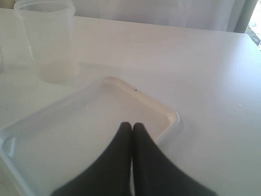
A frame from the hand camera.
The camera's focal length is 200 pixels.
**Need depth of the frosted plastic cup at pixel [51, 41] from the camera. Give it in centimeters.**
32.6 cm

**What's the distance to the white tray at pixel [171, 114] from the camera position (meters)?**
0.321 m

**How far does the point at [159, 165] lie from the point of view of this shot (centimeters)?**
7.4 cm

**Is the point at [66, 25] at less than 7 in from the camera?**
no

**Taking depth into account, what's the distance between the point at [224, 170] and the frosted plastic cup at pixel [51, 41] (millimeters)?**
311 mm

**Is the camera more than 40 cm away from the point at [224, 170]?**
no

